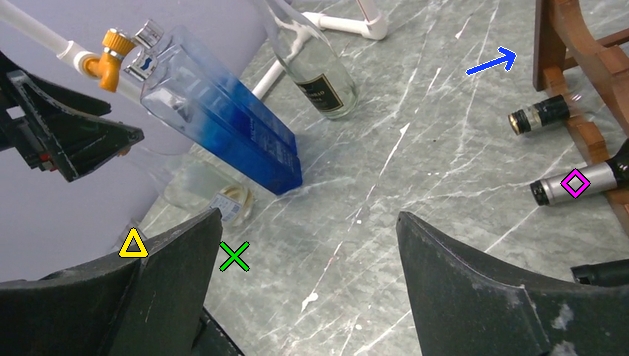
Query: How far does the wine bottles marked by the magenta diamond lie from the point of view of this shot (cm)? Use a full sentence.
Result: Seen from the camera, the wine bottles marked by the magenta diamond lies at a depth of 32.7 cm.
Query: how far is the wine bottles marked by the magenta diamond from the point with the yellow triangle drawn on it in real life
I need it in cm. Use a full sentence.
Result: The straight-line distance between the point with the yellow triangle drawn on it and the wine bottles marked by the magenta diamond is 81.7 cm.
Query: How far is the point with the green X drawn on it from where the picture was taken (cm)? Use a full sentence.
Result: In this image, the depth of the point with the green X drawn on it is roughly 56.9 cm.
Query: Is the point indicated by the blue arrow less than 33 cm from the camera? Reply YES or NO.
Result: NO
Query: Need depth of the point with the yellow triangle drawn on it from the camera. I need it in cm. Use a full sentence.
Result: The point with the yellow triangle drawn on it sits 73.5 cm from the camera.
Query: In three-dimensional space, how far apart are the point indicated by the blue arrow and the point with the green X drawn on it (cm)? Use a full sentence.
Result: Measured point to point, the point indicated by the blue arrow and the point with the green X drawn on it are 55.1 cm apart.
